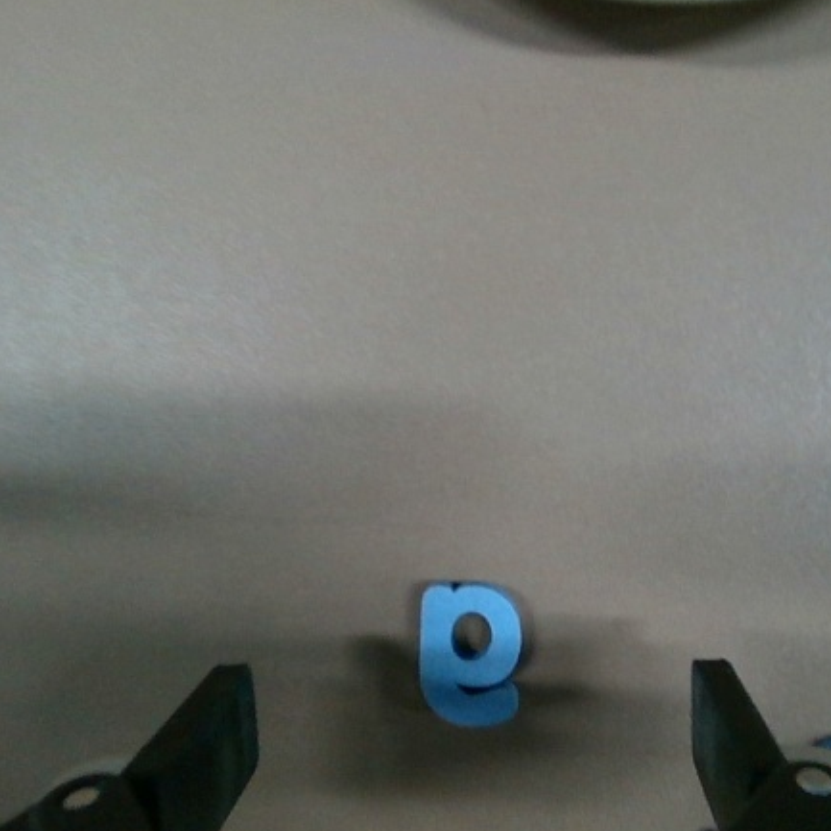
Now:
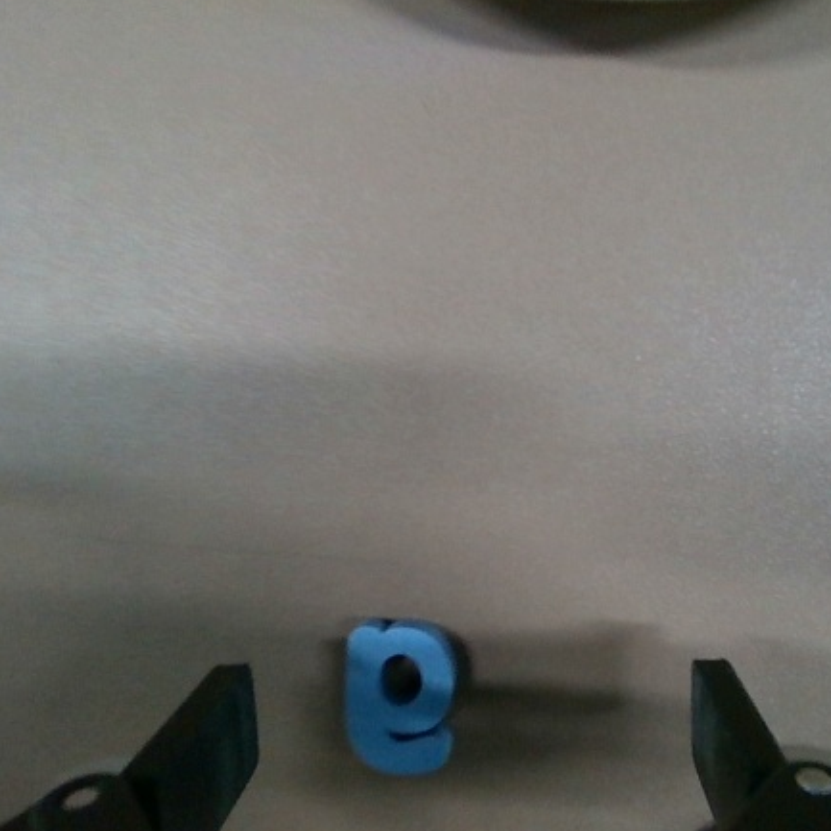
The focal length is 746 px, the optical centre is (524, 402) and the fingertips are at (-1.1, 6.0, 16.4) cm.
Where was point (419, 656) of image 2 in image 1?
[490, 613]
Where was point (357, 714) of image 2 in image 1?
[430, 668]
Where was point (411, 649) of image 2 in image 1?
[482, 607]
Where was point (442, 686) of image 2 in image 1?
[511, 641]
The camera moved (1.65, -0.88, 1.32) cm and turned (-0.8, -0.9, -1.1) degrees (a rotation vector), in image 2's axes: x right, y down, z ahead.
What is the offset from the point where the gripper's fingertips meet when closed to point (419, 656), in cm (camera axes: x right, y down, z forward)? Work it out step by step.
Same point in image 1: (490, 613)
Lens distortion: small
Without the rotation = (490, 613) rotated by (0.8, 0.9, 1.1) degrees = (498, 601)
Disparity in x = 498 - 419 = 79 px
Pixels from centre = 498 - 524 = -26 px
Depth = (focal length × move right - pixels from centre × move ahead) / disparity = (746 × 1.65 - (-26) × 1.32) / 79 = (1230.9 - (-34.32)) / 79 = 1265.22 / 79 = 16.0 cm
Right of the camera = (x - centre x) × depth / focal length = (419 - 524) × 16.0 / 746 = -2.3 cm
Down from the camera = (y - centre y) × depth / focal length = (656 - 402) × 16.0 / 746 = 5.4 cm
Offset = (right, down, depth) - fingertips = (-2.3, 5.4, 16.0) - (-1.1, 6.0, 16.4) = (-1.2, -0.6, -0.4) cm
Between the fingers? yes
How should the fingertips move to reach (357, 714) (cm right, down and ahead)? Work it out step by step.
Same point in image 1: (430, 668)
Lens distortion: small
Without the rotation = (430, 668) rotated by (0.8, 0.9, 1.1) degrees = (437, 654)
Disparity in x = 437 - 357 = 80 px
Pixels from centre = 437 - 524 = -87 px
Depth = (focal length × move right - pixels from centre × move ahead) / disparity = (746 × 1.65 - (-87) × 1.32) / 80 = (1230.9 - (-114.84)) / 80 = 1345.74 / 80 = 16.8 cm
Right of the camera = (x - centre x) × depth / focal length = (357 - 524) × 16.8 / 746 = -3.8 cm
Down from the camera = (y - centre y) × depth / focal length = (714 - 402) × 16.8 / 746 = 7.0 cm
Offset = (right, down, depth) - fingertips = (-3.8, 7.0, 16.8) - (-1.1, 6.0, 16.4) = (-2.7, 1.0, 0.4) cm
Between the fingers? maybe
